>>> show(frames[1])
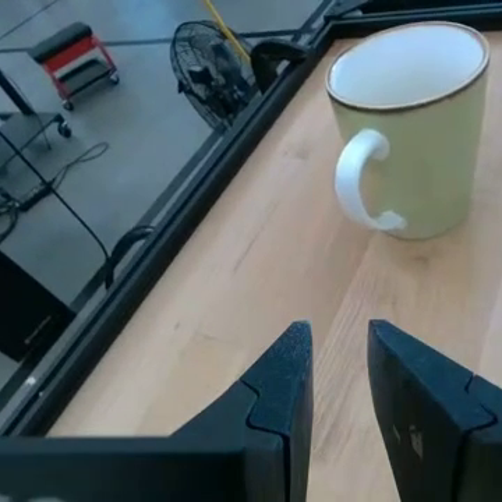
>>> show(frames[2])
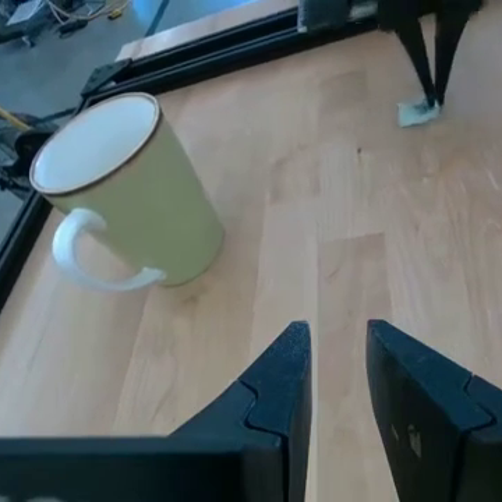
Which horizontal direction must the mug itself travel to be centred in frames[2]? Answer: Right
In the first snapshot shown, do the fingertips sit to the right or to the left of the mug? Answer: Left
